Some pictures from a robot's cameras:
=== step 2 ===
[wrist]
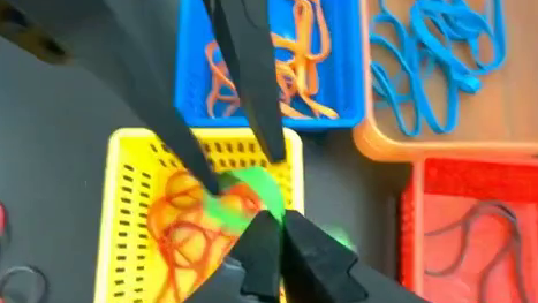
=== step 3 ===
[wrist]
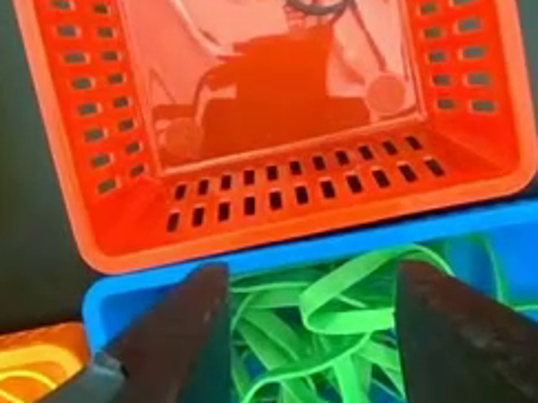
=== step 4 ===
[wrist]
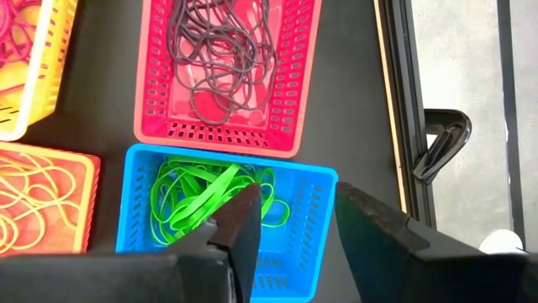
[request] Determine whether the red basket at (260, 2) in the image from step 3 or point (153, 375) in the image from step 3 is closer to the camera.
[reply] Point (153, 375) in the image from step 3.
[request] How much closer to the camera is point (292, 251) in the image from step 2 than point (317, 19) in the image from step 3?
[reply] 13.6 centimeters.
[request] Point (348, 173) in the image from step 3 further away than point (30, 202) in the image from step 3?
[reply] No.
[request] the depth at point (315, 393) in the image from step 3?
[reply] 22.0 centimeters.
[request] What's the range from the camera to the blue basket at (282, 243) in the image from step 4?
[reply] 26.7 centimeters.
